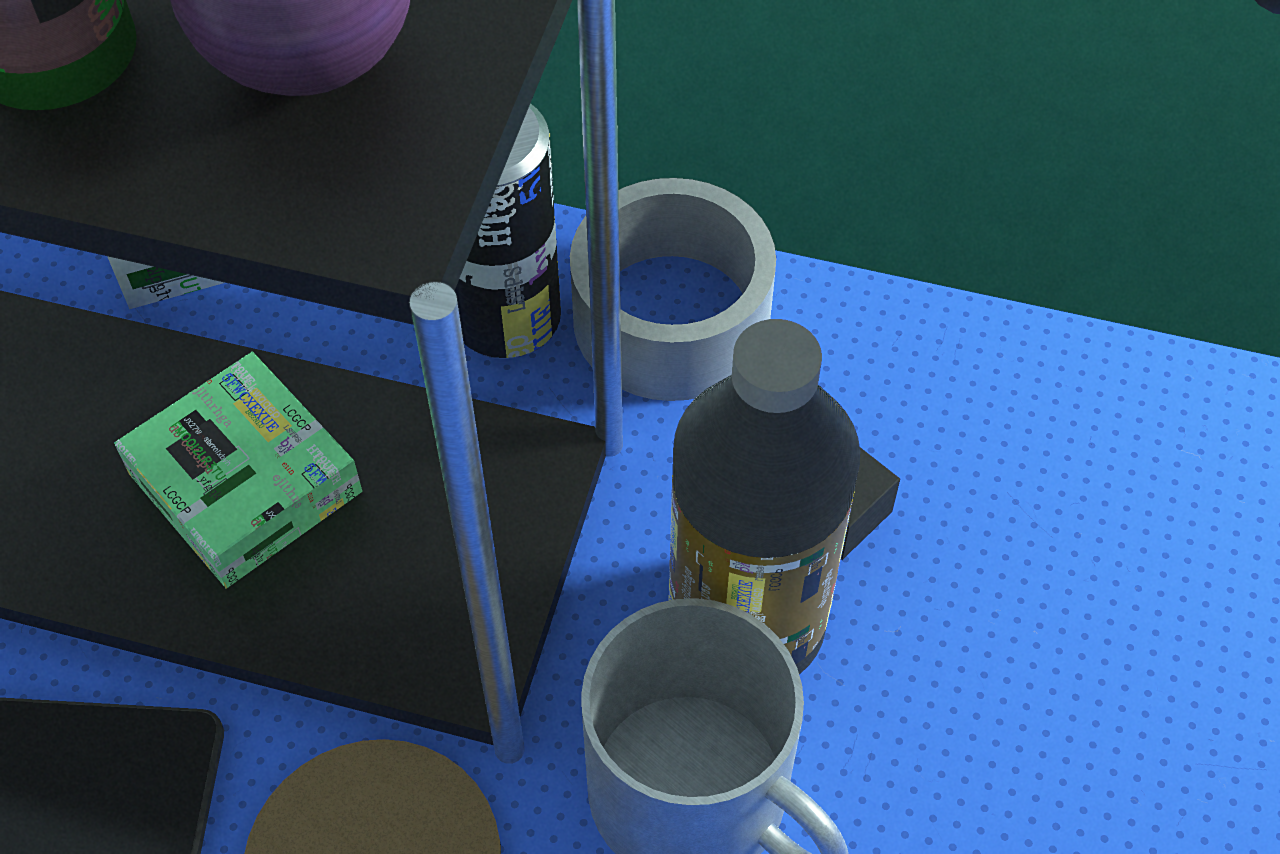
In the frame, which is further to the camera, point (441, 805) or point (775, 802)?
point (441, 805)

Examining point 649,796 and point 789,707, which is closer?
point 649,796

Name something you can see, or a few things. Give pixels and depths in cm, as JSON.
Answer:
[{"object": "box", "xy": [239, 468], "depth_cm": 75.4}]

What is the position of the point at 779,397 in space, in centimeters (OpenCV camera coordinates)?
(4.7, -1.0, 58.6)

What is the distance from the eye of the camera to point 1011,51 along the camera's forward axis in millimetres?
1173

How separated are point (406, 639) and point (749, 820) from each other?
17.5 centimetres

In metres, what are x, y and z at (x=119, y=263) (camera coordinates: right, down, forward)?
(-0.244, -0.077, 0.821)

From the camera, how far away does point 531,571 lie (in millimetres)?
759

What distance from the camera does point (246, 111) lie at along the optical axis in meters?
0.50

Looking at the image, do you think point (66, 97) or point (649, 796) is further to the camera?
point (649, 796)

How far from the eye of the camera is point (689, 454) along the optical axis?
0.63m

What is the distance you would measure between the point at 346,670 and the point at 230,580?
66mm

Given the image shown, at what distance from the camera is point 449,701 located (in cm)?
72.7

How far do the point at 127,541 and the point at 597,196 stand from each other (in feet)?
0.91

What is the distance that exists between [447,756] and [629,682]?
0.09 m

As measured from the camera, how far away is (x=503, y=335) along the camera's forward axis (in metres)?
0.81

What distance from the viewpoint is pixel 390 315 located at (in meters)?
0.47

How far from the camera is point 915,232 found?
1.35 metres
